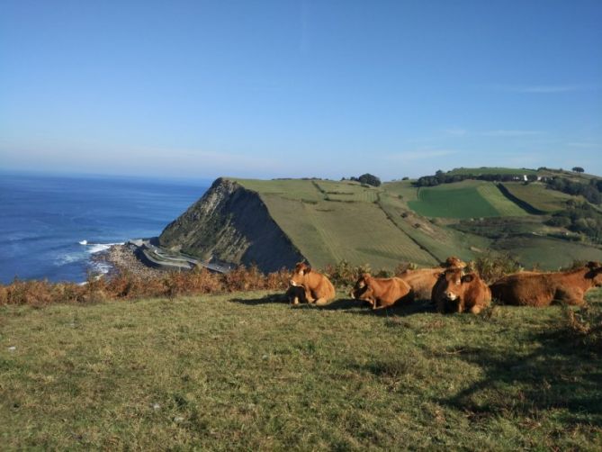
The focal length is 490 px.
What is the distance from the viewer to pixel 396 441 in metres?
6.14

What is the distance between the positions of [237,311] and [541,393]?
8.80 m

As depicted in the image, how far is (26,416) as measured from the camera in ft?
24.4

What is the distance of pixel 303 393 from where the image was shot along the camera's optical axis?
7789 millimetres

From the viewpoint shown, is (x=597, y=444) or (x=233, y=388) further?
(x=233, y=388)

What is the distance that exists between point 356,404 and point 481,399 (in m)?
1.81

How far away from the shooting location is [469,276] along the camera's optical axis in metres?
11.9

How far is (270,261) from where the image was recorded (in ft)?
261

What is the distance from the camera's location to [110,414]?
24.2 feet

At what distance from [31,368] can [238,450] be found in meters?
5.63

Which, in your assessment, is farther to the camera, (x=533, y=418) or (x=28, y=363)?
(x=28, y=363)

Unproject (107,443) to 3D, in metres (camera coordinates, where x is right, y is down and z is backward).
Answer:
(-2.54, 2.85, -6.46)

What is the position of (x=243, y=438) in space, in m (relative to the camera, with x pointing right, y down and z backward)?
(-0.76, 2.78, -6.46)

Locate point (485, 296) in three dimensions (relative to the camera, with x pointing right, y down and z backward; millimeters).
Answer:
(4491, 1720, -11977)

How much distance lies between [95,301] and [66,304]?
3.03 ft

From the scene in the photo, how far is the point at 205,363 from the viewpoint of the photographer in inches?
374

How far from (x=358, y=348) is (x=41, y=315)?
10.2 metres

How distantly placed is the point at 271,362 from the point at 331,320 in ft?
10.3

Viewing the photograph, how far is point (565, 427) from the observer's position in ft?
20.2

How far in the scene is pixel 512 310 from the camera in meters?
11.6

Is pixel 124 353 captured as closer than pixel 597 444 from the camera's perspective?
No

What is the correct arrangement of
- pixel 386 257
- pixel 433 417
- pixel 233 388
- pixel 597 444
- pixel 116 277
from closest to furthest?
pixel 597 444
pixel 433 417
pixel 233 388
pixel 116 277
pixel 386 257

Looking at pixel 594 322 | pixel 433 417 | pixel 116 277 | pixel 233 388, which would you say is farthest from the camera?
pixel 116 277
